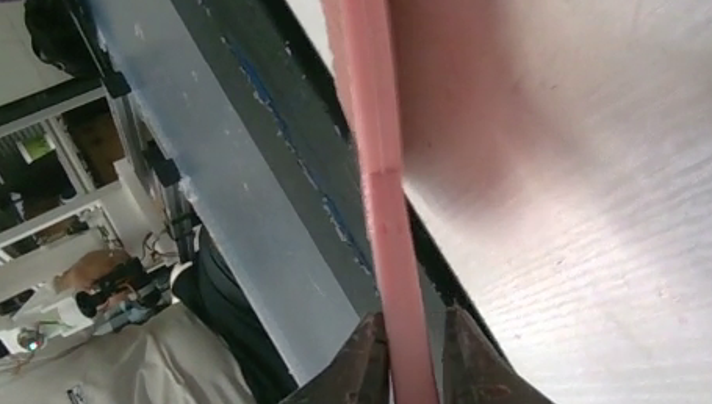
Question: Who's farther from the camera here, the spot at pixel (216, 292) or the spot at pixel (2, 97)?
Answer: spot at pixel (2, 97)

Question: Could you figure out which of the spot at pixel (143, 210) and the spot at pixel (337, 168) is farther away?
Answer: spot at pixel (143, 210)

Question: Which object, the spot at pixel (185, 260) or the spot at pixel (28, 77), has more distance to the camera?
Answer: spot at pixel (28, 77)

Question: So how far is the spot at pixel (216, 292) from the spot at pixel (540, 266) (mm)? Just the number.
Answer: 947

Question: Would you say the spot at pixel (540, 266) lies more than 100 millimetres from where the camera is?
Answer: Yes.

